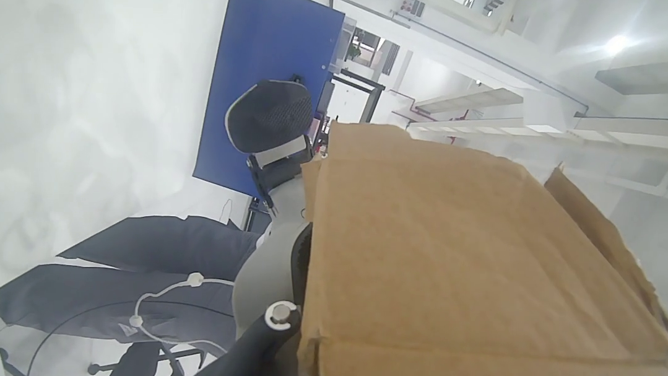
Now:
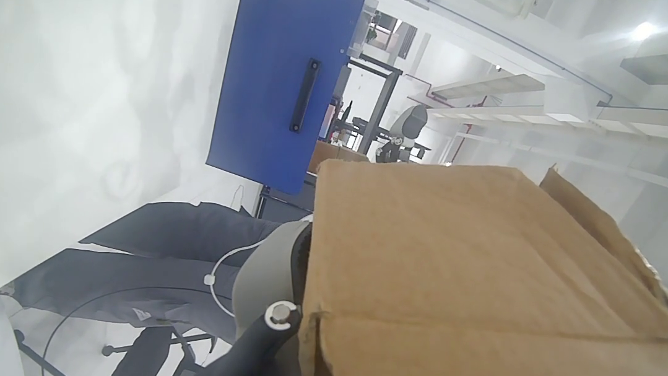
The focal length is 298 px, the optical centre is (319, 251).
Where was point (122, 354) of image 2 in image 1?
[108, 372]
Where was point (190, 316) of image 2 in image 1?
[178, 330]
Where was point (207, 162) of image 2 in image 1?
[194, 174]
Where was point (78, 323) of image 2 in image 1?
[63, 340]
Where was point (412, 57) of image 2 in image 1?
[395, 73]
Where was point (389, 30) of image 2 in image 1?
[373, 47]
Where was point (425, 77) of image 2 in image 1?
[408, 92]
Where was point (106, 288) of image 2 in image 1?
[92, 302]
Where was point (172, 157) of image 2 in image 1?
[158, 169]
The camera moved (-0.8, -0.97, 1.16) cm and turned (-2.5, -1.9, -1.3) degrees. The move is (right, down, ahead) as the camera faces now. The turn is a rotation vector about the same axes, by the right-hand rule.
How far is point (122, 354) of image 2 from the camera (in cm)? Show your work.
Match in image 1: (108, 372)
Lens distortion: too large to triangulate
Depth ≈ 186.7 cm
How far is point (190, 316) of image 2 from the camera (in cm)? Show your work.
Match in image 1: (178, 330)
Lens distortion: small
Without the rotation = (178, 330) rotated by (2.5, 1.9, 1.3) degrees = (190, 312)
Parallax in y = 312 - 316 = -4 px, too small to triangulate
Depth ≈ 75.3 cm
